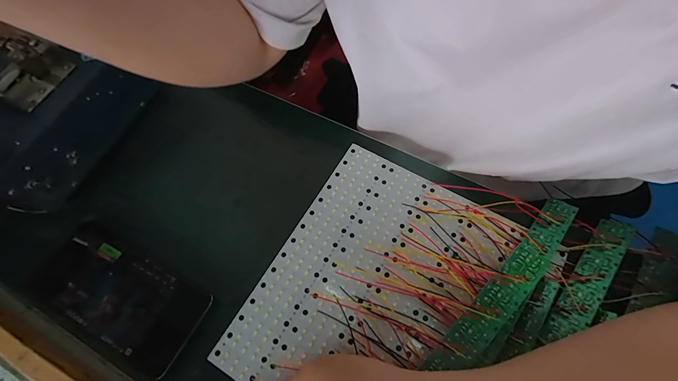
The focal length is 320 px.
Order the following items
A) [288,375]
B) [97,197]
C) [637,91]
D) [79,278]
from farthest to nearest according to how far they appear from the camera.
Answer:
[97,197], [79,278], [288,375], [637,91]

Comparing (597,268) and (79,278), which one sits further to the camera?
(79,278)

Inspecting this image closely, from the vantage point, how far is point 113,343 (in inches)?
10.78

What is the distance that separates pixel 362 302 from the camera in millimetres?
283

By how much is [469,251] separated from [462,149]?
10.1 centimetres

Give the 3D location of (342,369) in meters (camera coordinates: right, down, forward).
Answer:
(0.003, 0.117, 0.209)

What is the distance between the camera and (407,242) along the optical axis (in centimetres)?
30.3

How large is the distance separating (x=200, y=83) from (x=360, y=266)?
21.1 centimetres

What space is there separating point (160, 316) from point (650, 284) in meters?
0.41

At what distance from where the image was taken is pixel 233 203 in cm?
32.9

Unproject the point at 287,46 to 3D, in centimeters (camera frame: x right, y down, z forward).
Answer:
(-4.7, -13.5, 30.7)

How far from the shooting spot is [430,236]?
0.995 ft

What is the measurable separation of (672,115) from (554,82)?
6.6 cm

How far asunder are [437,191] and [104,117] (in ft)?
1.14

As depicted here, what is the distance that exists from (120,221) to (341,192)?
22.0cm

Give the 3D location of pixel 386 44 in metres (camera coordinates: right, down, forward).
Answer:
(0.039, -0.119, 0.263)

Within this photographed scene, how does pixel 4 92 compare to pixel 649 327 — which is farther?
pixel 4 92

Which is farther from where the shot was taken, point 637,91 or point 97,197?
point 97,197

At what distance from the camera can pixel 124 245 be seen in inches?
12.27

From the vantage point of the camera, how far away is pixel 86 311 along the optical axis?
0.947ft

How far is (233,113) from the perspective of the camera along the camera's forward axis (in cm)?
36.9

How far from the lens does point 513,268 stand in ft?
0.79

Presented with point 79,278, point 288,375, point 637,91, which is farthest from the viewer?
point 79,278
